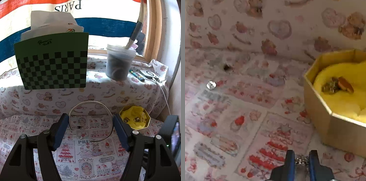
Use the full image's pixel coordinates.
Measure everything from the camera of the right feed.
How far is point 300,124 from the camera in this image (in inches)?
5.76

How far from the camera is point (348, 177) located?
9.8 cm

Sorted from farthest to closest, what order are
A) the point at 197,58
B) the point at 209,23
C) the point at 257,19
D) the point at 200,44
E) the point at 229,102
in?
1. the point at 200,44
2. the point at 197,58
3. the point at 209,23
4. the point at 257,19
5. the point at 229,102

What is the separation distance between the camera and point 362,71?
0.153 meters

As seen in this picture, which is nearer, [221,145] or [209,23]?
[221,145]

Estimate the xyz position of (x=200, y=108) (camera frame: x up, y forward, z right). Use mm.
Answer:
(-20, 182, -101)

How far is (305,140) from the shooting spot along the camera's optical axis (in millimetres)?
133

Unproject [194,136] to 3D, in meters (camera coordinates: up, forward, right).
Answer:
(-0.048, 0.152, -0.096)

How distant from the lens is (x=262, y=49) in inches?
9.51

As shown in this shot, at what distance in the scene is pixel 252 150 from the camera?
134mm

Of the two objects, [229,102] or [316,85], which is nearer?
[316,85]

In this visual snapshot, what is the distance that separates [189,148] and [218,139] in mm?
39

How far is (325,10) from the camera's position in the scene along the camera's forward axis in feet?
0.499

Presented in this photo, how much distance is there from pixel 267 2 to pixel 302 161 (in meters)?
0.193

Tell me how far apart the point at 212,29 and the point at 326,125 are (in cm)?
26.3

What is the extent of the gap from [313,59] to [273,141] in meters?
0.132

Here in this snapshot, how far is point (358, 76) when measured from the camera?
0.154 m
